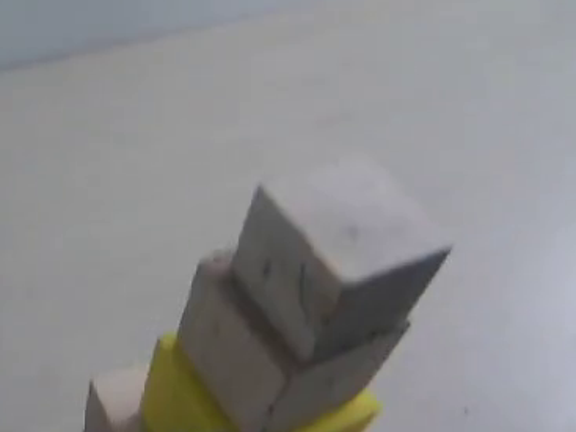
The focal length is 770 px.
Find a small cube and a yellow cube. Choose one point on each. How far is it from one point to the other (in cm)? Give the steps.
Small cube: at (336, 255), depth ≈ 18.9 cm
Yellow cube: at (179, 407), depth ≈ 26.9 cm
Gap across the image ≈ 6.5 cm
Depth gap = 26.9 - 18.9 = 8.0 cm
Distance = sqrt(gap across the image^2 + depth gap^2) = sqrt(6.5^2 + 8.0^2) = 10.3 cm
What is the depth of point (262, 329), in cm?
21.8
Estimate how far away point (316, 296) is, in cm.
19.6
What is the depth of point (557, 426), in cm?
45.2
